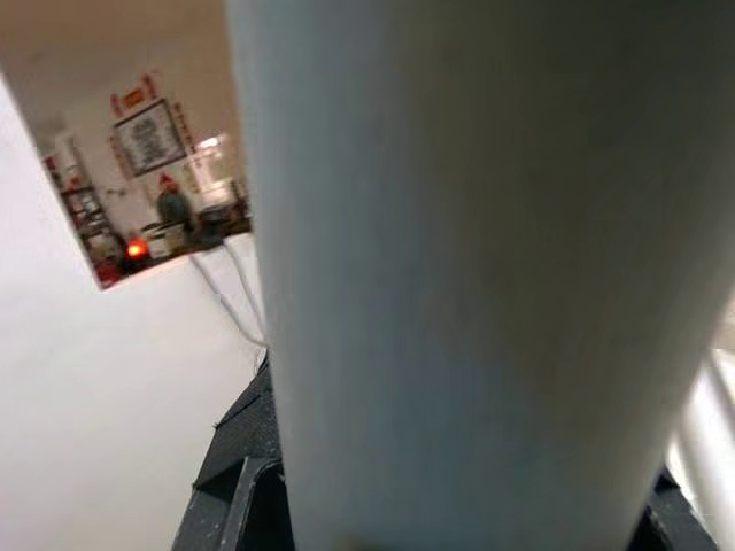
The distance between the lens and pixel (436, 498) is 5.6 cm.
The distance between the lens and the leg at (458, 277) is 4.6 cm.
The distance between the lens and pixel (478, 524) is 5.6 cm.
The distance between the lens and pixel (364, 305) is 4.8 cm.
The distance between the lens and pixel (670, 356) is 4.9 cm.
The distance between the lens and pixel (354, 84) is 4.2 cm.
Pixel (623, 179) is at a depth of 4.3 cm.
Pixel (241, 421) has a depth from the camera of 7.9 cm.
